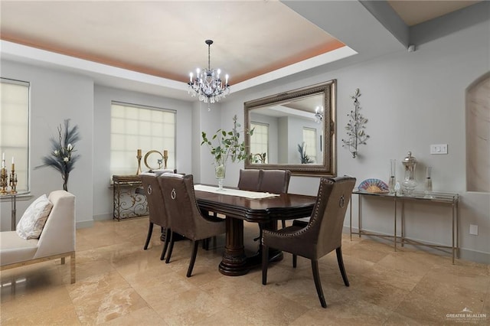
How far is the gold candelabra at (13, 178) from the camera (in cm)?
314.6
